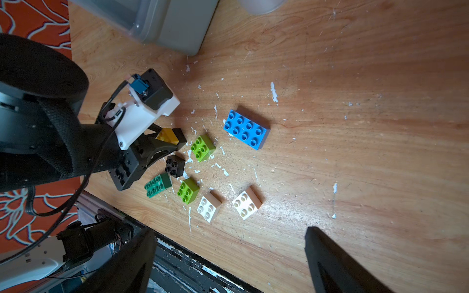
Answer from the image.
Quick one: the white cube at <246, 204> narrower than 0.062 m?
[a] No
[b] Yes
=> b
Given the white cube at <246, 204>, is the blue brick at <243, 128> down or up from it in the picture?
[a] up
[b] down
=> a
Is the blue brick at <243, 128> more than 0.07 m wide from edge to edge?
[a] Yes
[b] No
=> b
